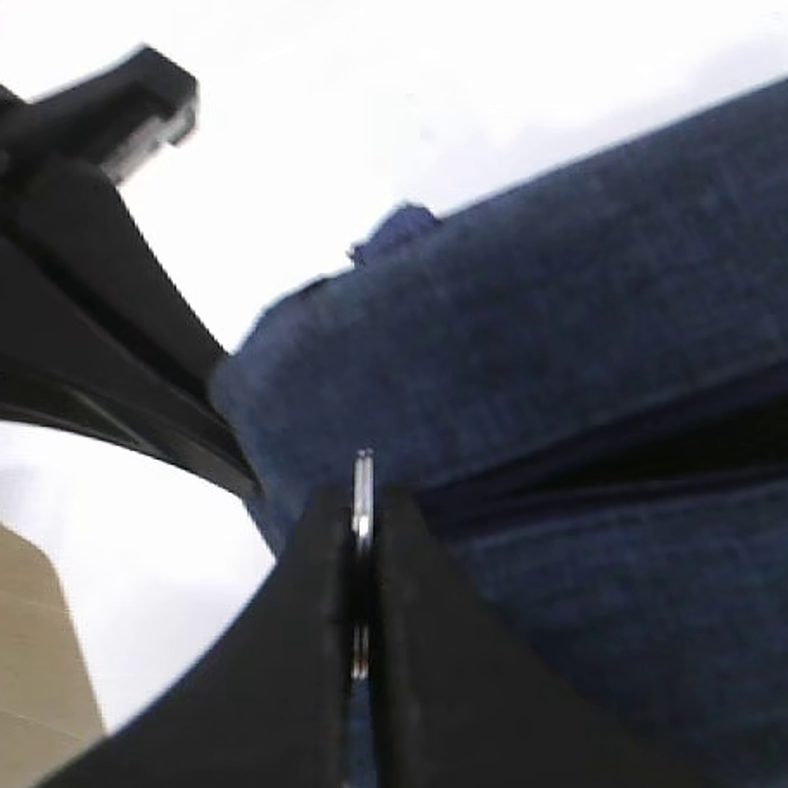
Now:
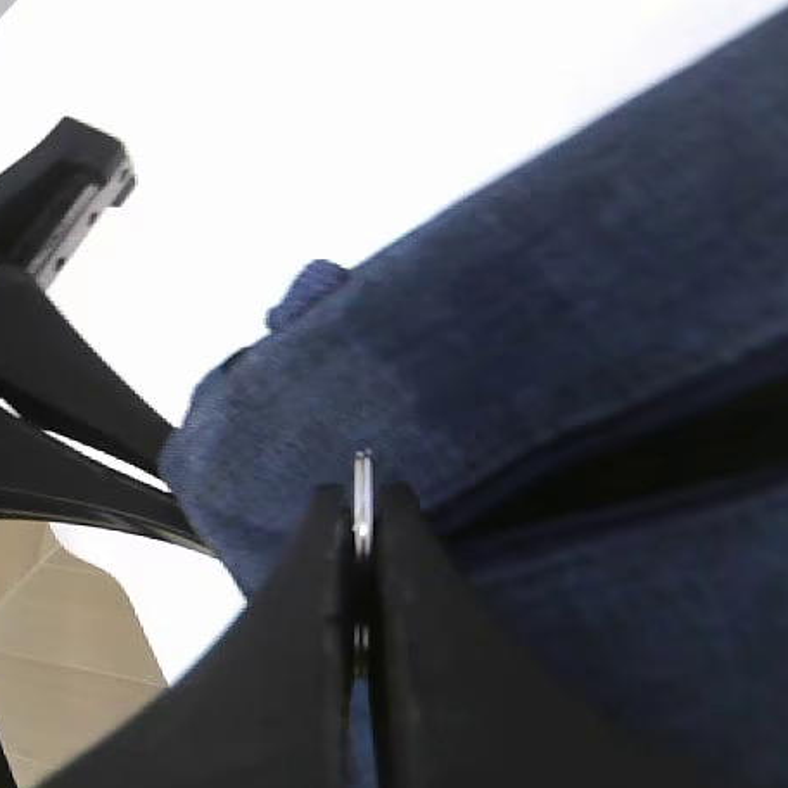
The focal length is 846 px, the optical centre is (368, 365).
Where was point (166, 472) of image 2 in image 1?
[220, 387]
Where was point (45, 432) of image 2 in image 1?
[103, 330]
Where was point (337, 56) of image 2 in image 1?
[362, 90]
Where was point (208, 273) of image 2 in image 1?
[198, 269]
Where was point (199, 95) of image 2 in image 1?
[216, 102]
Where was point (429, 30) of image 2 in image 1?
[454, 83]
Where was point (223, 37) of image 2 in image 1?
[250, 53]
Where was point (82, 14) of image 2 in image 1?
[107, 7]
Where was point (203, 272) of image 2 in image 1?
[193, 266]
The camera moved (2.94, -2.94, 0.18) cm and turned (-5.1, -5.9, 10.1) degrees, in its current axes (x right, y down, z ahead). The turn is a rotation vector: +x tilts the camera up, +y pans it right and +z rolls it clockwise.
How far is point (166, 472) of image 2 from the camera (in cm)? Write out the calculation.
Same point in image 1: (220, 387)
Lens distortion: small
Without the rotation = (220, 387) rotated by (5.1, 5.9, -10.1) degrees = (308, 330)
Parallax in x = 308 − 166 = 142 px
Pixels from centre = 308 − 368 = -60 px
Depth = (focal length × move right − pixels from centre × move ahead) / parallax = (846 × 2.94 − (-60) × 0.18) / 142 = (2487.24 − (-10.8)) / 142 = 2498.04 / 142 = 17.6 cm
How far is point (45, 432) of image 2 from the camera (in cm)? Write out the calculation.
Same point in image 1: (103, 330)
Lens distortion: small
Without the rotation = (103, 330) rotated by (5.1, 5.9, -10.1) degrees = (186, 295)
Parallax in x = 186 − 45 = 141 px
Pixels from centre = 186 − 368 = -182 px
Depth = (focal length × move right − pixels from centre × move ahead) / parallax = (846 × 2.94 − (-182) × 0.18) / 141 = (2487.24 − (-32.76)) / 141 = 2520 / 141 = 17.9 cm
